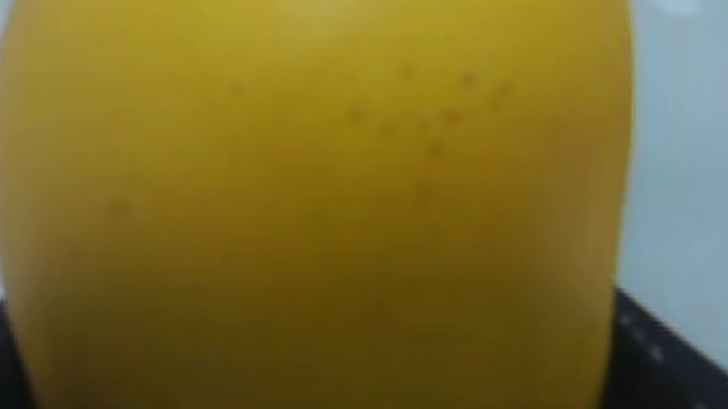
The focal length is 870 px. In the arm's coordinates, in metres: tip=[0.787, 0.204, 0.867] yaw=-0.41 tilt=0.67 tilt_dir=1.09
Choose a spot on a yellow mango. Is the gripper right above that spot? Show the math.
Yellow mango: at (310, 100)
Spot straight below the gripper: (314, 343)
Offset right in the image ~ -0.005 m
Offset up in the image ~ 0.017 m
Image right, in the arm's axes = (cos(yaw), sin(yaw)) = (cos(-0.41), sin(-0.41)) = (0.917, -0.399)
Image up, in the arm's axes = (-sin(yaw), cos(yaw)) = (0.399, 0.917)
Move = offset right * image right + offset up * image up = -0.005 * (0.917, -0.399) + 0.017 * (0.399, 0.917) = (0.002, 0.018) m
Target = tip + move = (0.787, 0.204) + (0.002, 0.018) = (0.789, 0.222) m
Distance to move = sqrt(0.002**2 + 0.018**2) = 0.018 m
Lined up (within 0.02 m)? 0.018 < 0.02, so yes
